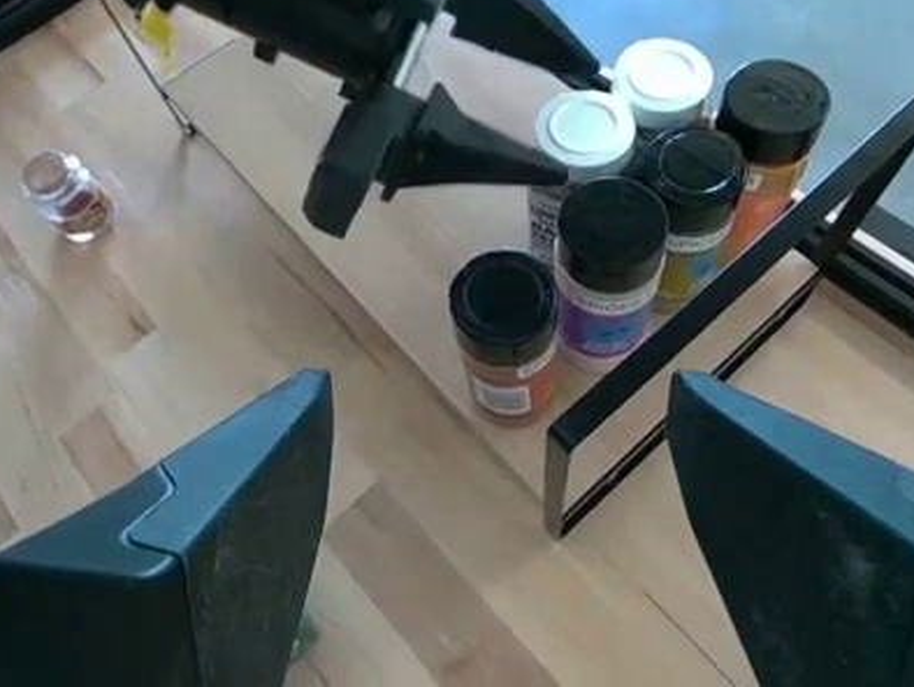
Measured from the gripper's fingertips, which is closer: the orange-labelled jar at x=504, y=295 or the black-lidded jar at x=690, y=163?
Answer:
orange-labelled jar
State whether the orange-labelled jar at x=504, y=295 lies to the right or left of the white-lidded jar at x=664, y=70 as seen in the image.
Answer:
left
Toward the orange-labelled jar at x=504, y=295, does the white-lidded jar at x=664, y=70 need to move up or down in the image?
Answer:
down
